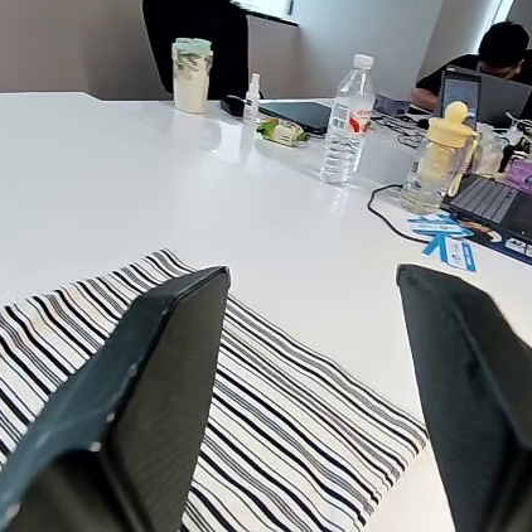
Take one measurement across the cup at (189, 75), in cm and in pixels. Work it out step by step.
True size ~ 7.4 cm
Opposite edges: (173, 75), (208, 75)
Size in pixels = 208 - 173 = 35 px
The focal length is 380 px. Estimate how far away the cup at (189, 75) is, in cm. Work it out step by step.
Distance = focal length * true size / size in pixels = 380 * 7.4 / 35 = 80.3 cm
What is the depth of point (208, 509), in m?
0.207
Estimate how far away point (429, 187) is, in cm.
65.0
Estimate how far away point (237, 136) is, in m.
0.785
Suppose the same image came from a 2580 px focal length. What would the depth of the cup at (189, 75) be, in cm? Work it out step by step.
Distance = focal length * true size / size in pixels = 2580 * 7.4 / 35 = 545.5 cm
